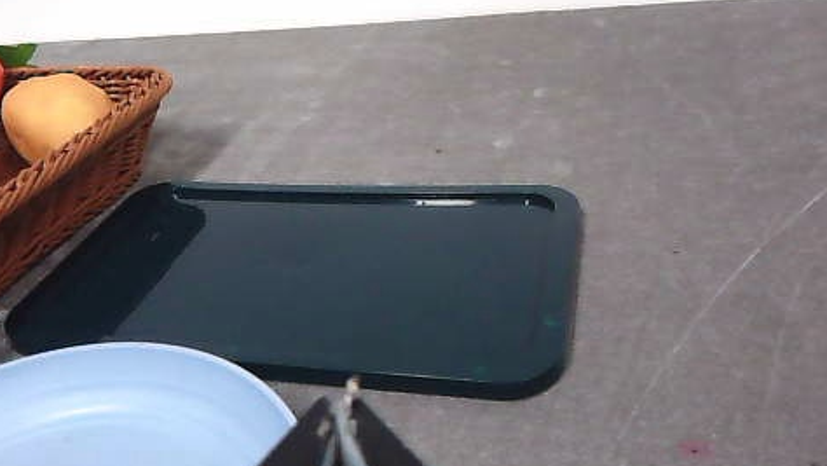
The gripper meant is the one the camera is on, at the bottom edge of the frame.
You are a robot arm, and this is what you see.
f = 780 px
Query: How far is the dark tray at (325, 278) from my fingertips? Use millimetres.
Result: 260
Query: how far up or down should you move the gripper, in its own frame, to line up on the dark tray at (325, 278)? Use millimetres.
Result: down 72
